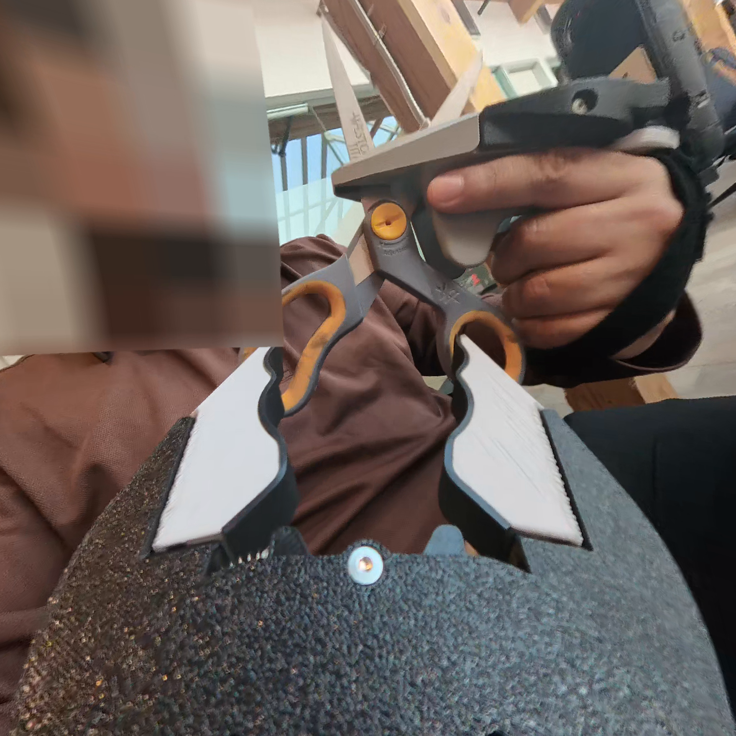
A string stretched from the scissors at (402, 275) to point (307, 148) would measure 4326 millimetres.
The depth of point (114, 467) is 213 millimetres.
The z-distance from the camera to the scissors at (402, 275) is 148 millimetres.
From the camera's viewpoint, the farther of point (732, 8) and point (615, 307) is point (732, 8).
